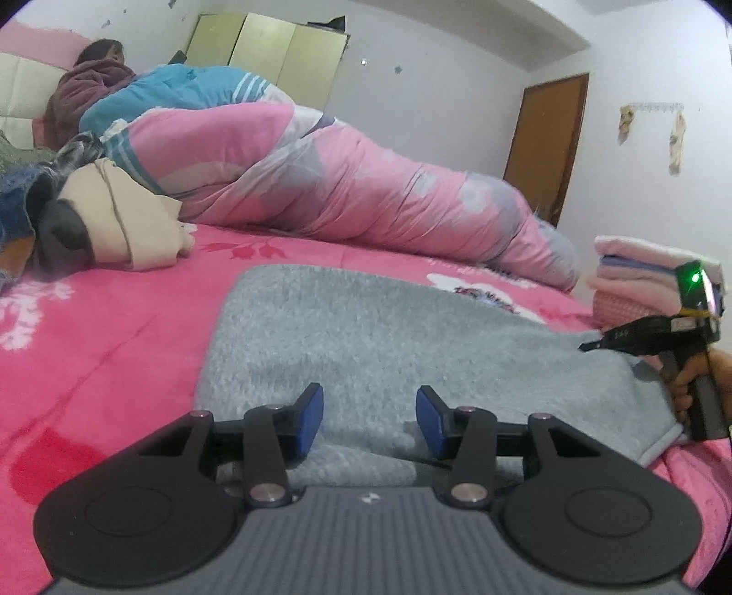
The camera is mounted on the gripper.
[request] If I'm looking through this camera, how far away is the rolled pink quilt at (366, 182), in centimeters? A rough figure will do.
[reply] The depth is 63 centimeters.
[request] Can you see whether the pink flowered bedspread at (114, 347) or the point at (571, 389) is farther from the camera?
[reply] The point at (571, 389) is further away.
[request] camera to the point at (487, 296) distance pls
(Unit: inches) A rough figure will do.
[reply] Its depth is about 24 inches.
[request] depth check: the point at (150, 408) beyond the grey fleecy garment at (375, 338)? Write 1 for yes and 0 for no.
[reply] 0
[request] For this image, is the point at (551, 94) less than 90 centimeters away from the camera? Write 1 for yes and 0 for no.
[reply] 0
